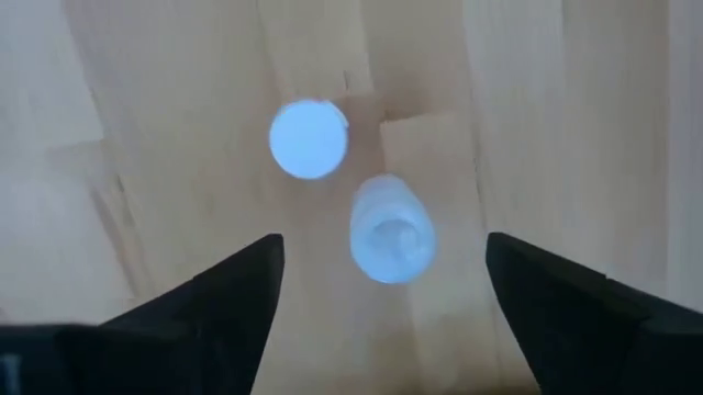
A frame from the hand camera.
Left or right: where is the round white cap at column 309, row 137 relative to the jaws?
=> Left, judging by the image.
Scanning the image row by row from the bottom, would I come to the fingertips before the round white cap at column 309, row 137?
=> Yes.
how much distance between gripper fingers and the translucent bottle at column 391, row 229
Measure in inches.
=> I'd put it at 0.8in.
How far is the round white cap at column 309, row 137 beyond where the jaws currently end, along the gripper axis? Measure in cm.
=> That'd be 2.3cm.
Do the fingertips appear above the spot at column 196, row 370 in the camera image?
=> Yes.
